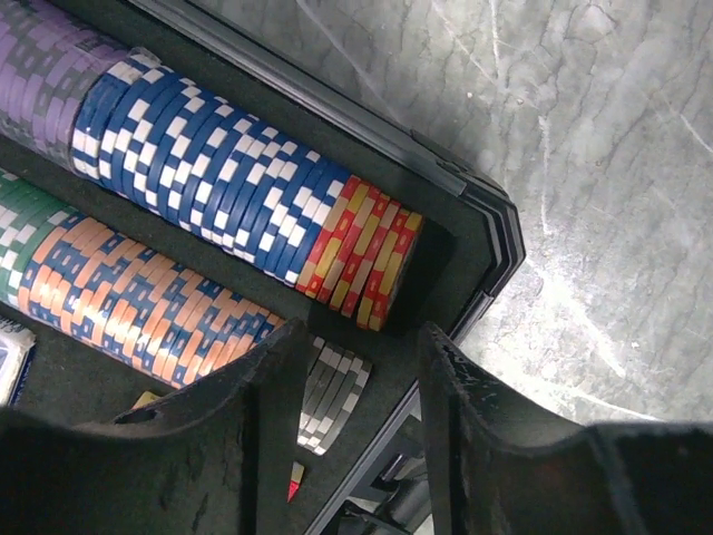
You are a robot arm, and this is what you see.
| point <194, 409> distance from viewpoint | 3 in |
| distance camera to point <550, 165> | 7 in |
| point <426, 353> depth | 5 in |
